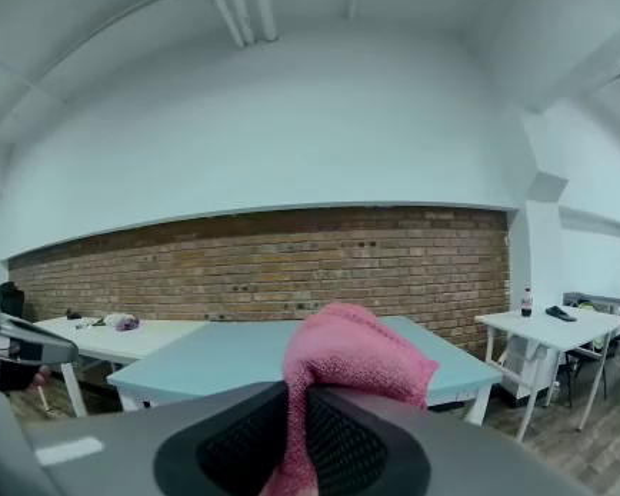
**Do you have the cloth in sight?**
Yes.

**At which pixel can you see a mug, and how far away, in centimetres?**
Can't see any mug.

